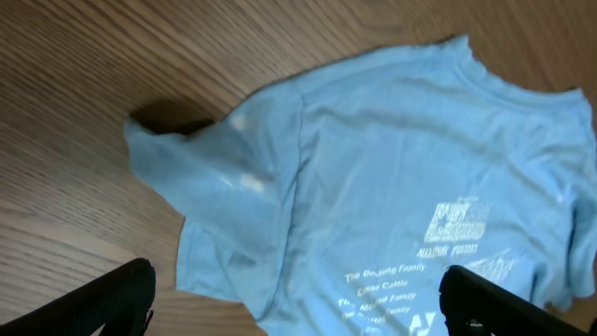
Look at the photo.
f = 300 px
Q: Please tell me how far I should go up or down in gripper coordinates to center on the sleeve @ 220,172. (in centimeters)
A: The up/down move of the end effector in its own frame that lines it up with the sleeve @ 220,172 is 3.4 cm down.
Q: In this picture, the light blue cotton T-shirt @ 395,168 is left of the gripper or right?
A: Should be right.
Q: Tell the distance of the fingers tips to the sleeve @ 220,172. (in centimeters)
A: The gap is 15.6 cm.
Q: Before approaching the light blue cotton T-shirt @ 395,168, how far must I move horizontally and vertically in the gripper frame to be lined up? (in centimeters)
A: The sideways and vertical offset from the gripper's axis to the light blue cotton T-shirt @ 395,168 is 9.5 cm to the right and 6.0 cm down.
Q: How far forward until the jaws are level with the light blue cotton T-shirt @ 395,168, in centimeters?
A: The light blue cotton T-shirt @ 395,168 is 19.9 cm ahead.
